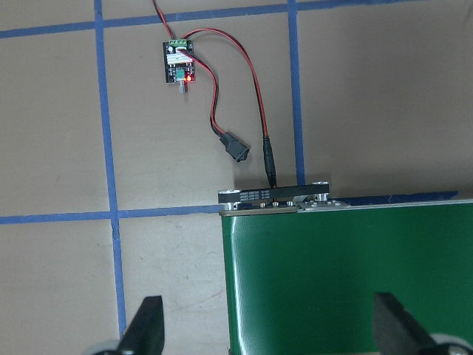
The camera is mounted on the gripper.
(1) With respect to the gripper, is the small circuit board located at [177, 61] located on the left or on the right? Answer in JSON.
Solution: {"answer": "left"}
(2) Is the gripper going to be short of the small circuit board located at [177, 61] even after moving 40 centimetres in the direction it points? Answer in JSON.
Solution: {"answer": false}
